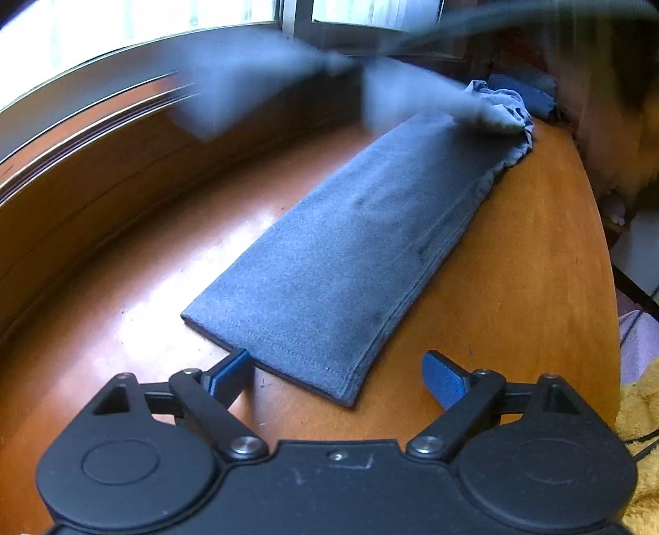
(1) How far does the spot at <241, 452> lie from the point of view of this shot, in cm? Return JSON.
Solution: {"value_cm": 5.6}
(2) Depth reading at the spot at <316, 310>, in cm? Return JSON.
Solution: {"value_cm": 18.1}
(3) Estimate depth: the spot at <194, 340>. Report lengths in cm. Return JSON.
Solution: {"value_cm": 17.1}
(4) Estimate how far the spot at <320, 144> lies from the spot at <241, 452> in the physical scene. Report lengths in cm. Return JSON.
Solution: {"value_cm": 37.1}
(5) The spot at <320, 144> — depth, in cm? Return JSON.
Solution: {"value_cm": 36.5}
(6) I'd like the distance from the camera to the spot at <470, 212>. Report lengths in cm. Return JSON.
Solution: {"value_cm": 27.1}
